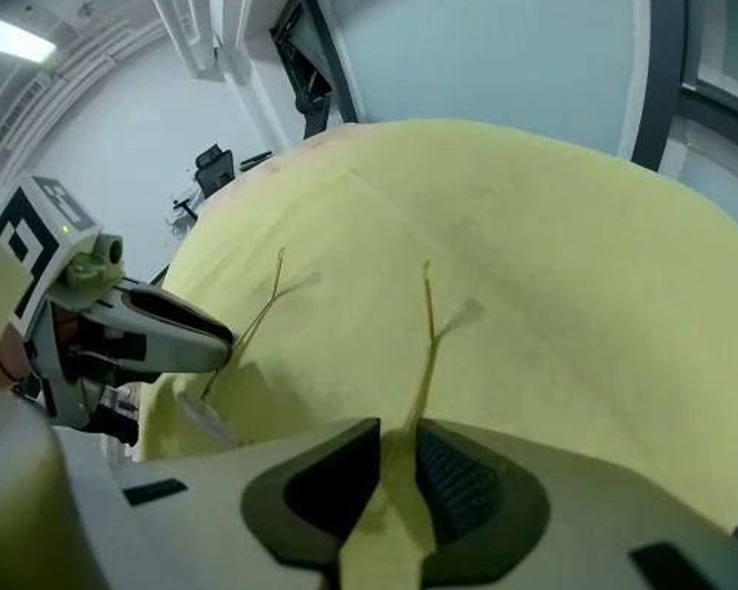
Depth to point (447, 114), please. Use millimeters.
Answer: About 768 millimeters
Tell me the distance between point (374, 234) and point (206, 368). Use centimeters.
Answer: About 18.2 centimeters
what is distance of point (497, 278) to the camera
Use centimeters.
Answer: About 13.0 centimeters
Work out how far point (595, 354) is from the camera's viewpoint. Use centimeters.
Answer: About 7.8 centimeters
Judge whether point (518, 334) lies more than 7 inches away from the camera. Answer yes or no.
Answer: No
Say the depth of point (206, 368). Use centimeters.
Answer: About 15.0 centimeters
